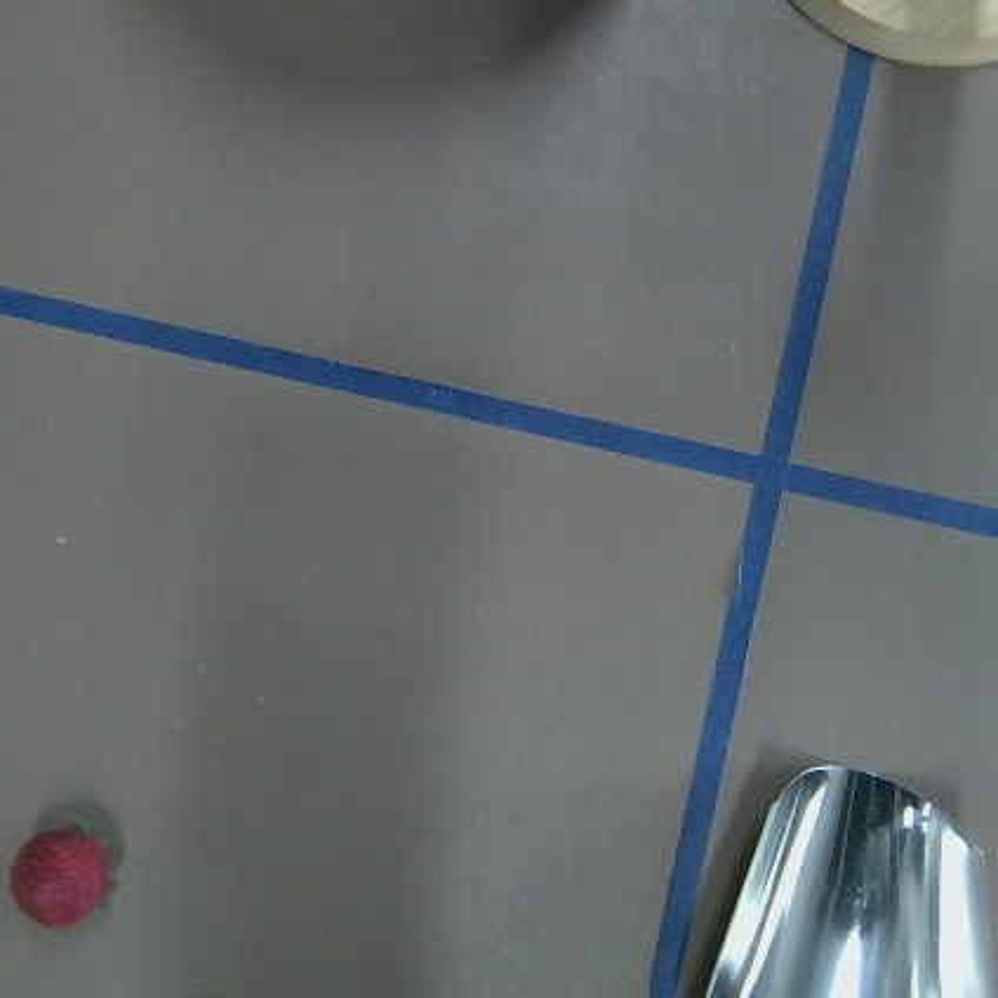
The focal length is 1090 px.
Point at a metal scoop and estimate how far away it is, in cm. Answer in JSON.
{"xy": [860, 905], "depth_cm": 36.0}
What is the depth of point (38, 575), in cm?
38.9
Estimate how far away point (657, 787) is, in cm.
37.7
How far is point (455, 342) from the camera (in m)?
0.39
